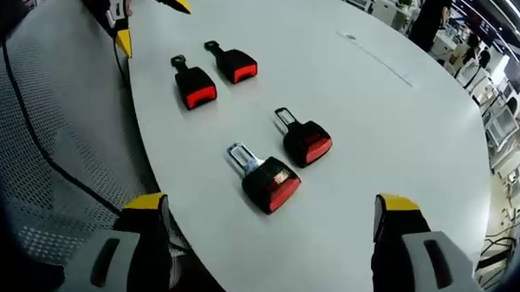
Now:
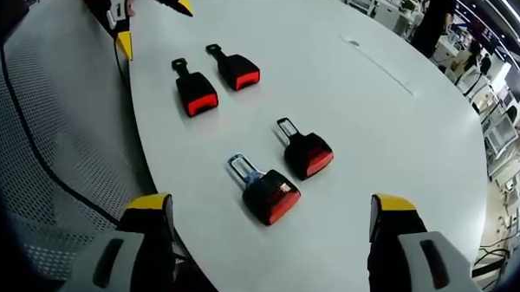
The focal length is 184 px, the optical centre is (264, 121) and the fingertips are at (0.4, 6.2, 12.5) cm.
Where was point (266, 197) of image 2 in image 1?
[265, 184]
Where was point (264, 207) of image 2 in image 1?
[264, 195]
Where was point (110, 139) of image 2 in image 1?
[111, 138]
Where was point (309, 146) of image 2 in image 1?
[308, 134]
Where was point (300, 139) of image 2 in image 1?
[298, 128]
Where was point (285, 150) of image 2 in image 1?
[284, 138]
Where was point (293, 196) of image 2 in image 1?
[293, 183]
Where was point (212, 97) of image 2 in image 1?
[211, 90]
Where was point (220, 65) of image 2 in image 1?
[218, 60]
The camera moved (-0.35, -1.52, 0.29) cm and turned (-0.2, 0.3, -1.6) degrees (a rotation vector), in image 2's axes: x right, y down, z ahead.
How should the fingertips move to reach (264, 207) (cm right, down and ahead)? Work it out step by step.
Same point in image 1: (264, 195)
Lens distortion: too large to triangulate
Depth: about 18.1 cm
Right of the camera: about 0.1 cm
Down from the camera: about 9.3 cm
From the fingertips = (right, down, depth) - fingertips = (0.1, 9.3, 18.1) - (0.4, 6.2, 12.5) = (-0.3, 3.1, 5.6) cm
Between the fingers? no
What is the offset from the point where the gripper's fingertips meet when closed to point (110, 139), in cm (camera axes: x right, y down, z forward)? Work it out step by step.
Same point in image 1: (111, 138)
Lens distortion: too large to triangulate
Depth: about 18.7 cm
Right of the camera: about -21.4 cm
Down from the camera: about 2.5 cm
From the fingertips = (right, down, depth) - fingertips = (-21.4, 2.5, 18.7) - (0.4, 6.2, 12.5) = (-21.8, -3.7, 6.2) cm
Between the fingers? no
